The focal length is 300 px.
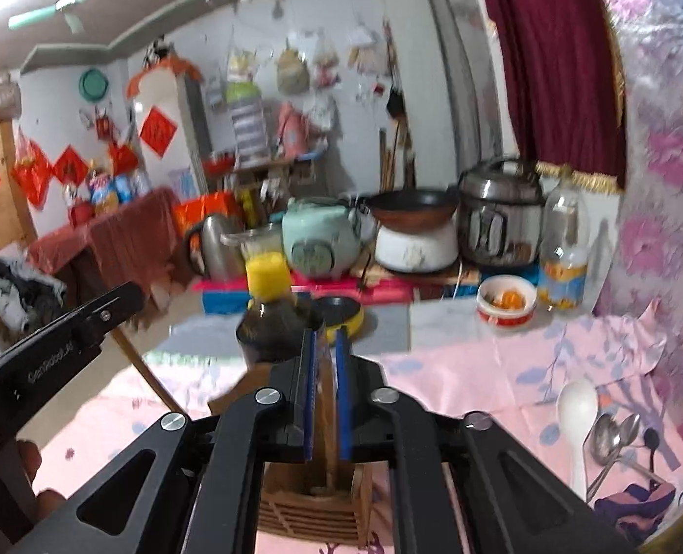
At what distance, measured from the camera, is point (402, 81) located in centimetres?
168.7

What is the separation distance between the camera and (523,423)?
0.31 m

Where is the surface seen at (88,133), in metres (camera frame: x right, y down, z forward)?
(-2.271, -1.265, 1.759)

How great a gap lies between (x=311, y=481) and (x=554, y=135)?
2.895 ft

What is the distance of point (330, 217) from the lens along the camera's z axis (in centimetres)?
77.4

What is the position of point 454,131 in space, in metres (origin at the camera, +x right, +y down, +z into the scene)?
(0.795, -0.986, 1.796)

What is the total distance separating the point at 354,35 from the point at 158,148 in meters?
1.77

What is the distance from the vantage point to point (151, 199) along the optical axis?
5.357 feet

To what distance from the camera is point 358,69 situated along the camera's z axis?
5.927 ft

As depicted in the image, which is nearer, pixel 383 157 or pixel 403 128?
pixel 403 128

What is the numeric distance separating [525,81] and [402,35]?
1.40 metres

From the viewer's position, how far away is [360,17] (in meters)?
1.59

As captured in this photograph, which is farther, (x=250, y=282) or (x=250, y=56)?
(x=250, y=56)

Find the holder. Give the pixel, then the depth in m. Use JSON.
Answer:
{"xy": [314, 510], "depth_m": 0.186}

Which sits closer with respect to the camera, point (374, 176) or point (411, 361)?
point (411, 361)

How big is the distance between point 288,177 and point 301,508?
6.541 feet

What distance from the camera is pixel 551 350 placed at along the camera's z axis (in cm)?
39.4

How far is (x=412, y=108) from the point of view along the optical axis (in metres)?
1.77
